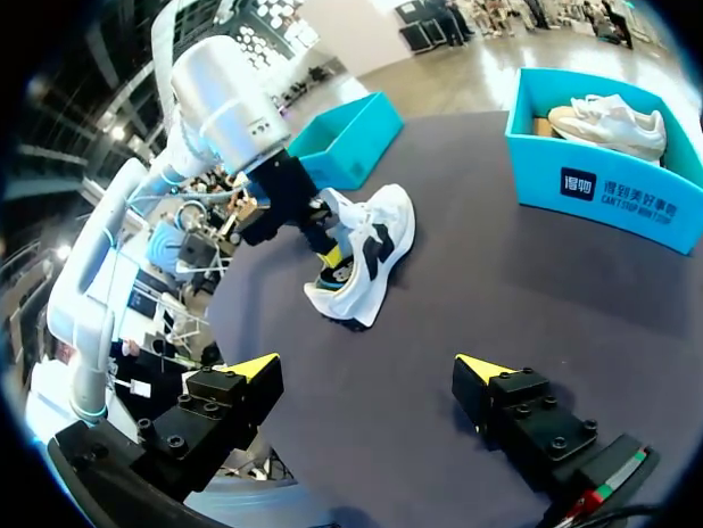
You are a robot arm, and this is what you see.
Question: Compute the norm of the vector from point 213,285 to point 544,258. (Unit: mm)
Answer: 3629 mm

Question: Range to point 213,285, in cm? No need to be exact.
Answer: 306 cm

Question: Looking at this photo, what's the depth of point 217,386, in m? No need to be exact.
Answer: 0.06 m

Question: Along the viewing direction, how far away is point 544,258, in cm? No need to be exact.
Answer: 26 cm

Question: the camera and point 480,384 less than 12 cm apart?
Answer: yes

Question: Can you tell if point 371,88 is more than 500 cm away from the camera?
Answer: no

